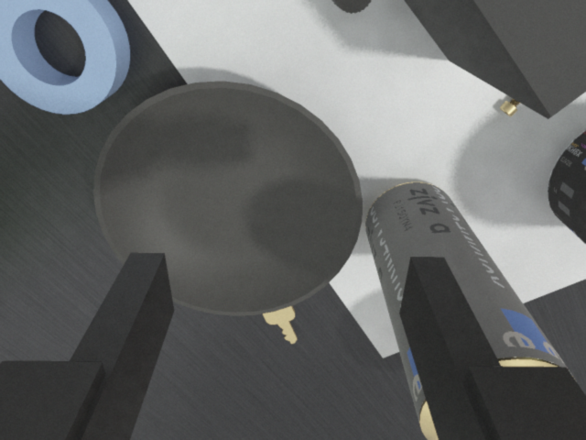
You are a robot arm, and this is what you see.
<question>From where this photo was taken, how far away is the spot at pixel (561, 169)? Answer in a sentence.</question>
<answer>The camera is 0.226 m from the spot at pixel (561, 169).</answer>
<question>camera distance: the spot at pixel (287, 414) less than the can at (490, 296)?</question>
<answer>no</answer>
<question>Which of the key at (283, 322) and the bowl at (230, 196) is at the greater distance from the camera? Answer in a sentence.</question>
<answer>The key lies farther out.</answer>
<question>In this picture, how far from the camera is the spot at pixel (95, 72)? Tell me briefly.</question>
<answer>About 0.193 m.</answer>
<question>From the camera's point of view, which is nearer: the spot at pixel (273, 291) or the spot at pixel (330, 34)? Answer in a sentence.</question>
<answer>The spot at pixel (330, 34) is the nearer one.</answer>
